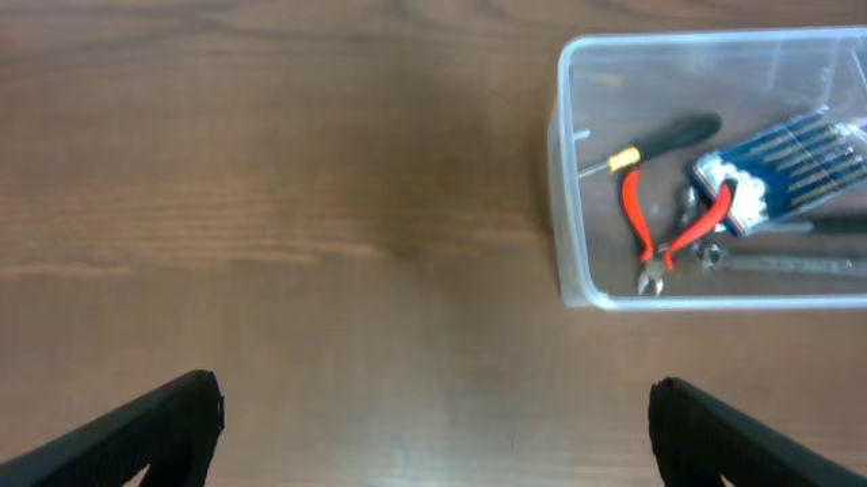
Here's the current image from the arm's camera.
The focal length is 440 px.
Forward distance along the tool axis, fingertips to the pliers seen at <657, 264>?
24.0 cm from the fingertips.
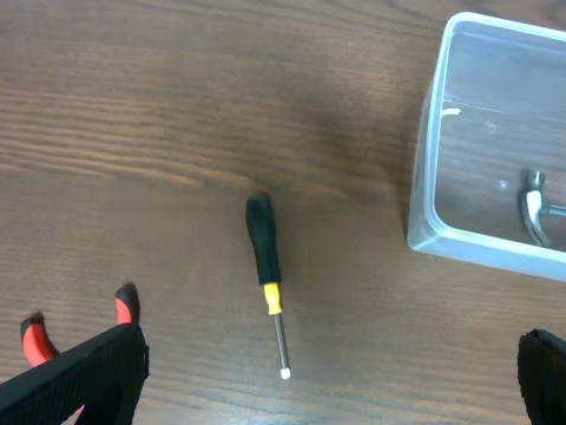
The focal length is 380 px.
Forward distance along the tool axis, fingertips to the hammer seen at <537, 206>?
24.6 cm from the fingertips.
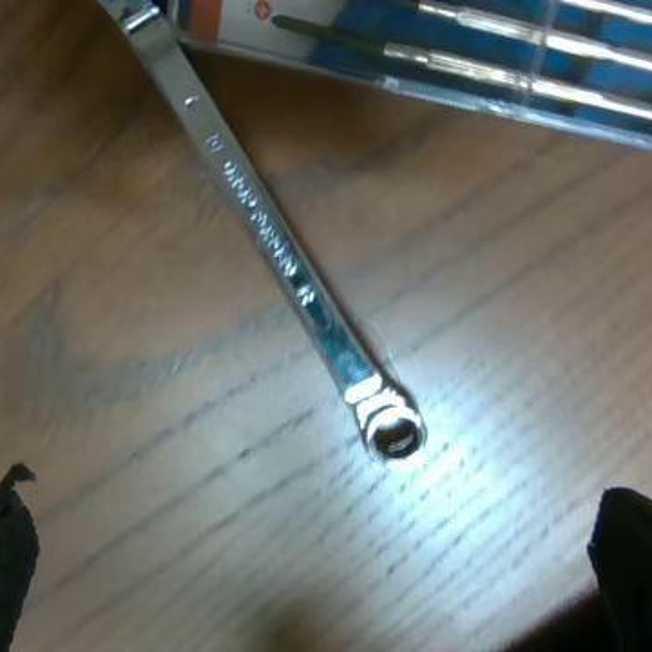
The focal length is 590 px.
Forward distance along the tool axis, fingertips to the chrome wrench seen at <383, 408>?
8.0 cm from the fingertips.
